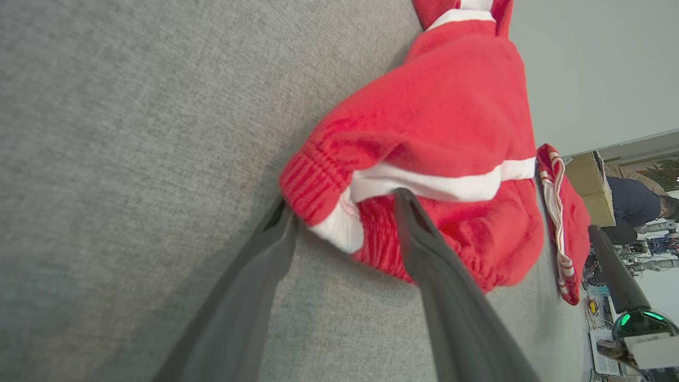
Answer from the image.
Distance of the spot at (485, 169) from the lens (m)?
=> Approx. 0.128 m.
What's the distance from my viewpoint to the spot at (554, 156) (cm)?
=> Approx. 34.0 cm.
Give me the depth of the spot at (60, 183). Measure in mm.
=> Approx. 61 mm.
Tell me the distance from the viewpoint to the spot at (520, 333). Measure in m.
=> Approx. 0.233 m.
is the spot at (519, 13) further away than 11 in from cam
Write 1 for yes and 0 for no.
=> 1
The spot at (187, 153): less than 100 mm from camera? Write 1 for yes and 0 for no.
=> 1
